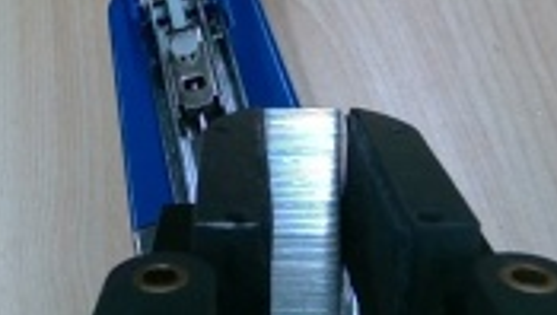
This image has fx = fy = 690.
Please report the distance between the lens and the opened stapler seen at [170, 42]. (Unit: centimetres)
It's roughly 19.0 centimetres from the lens.

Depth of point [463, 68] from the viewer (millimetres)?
The depth is 213 millimetres.

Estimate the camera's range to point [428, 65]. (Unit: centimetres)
21.4 centimetres, roughly.

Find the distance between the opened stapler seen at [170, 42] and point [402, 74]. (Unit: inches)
My estimate is 2.9 inches.

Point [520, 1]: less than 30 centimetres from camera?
yes

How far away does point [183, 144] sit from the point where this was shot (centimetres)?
It's about 18.4 centimetres away.

